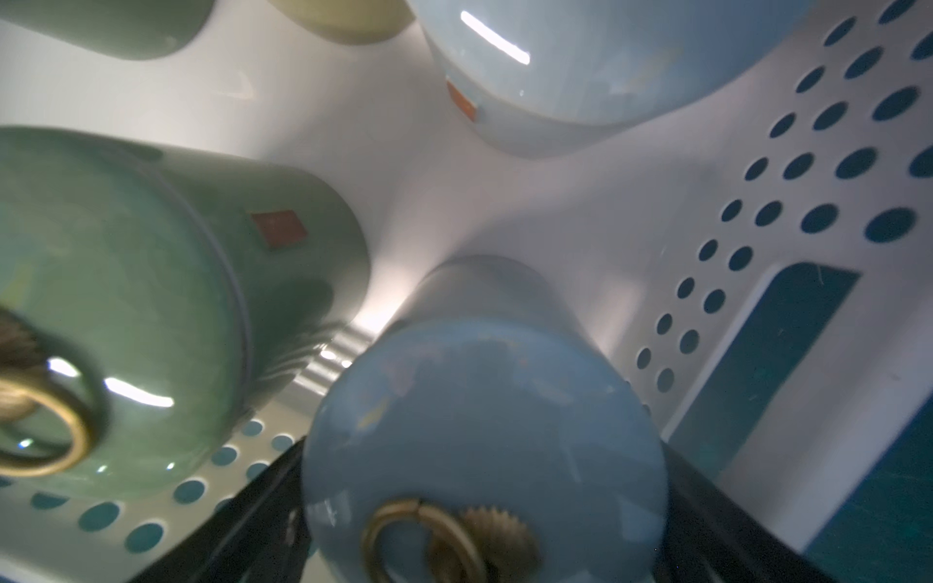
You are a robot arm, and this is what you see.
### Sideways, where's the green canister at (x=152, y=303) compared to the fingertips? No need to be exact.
left: 6 centimetres

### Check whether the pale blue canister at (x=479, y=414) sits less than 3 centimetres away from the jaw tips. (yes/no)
no

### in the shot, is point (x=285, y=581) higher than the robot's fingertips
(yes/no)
no

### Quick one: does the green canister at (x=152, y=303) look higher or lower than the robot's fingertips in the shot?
higher

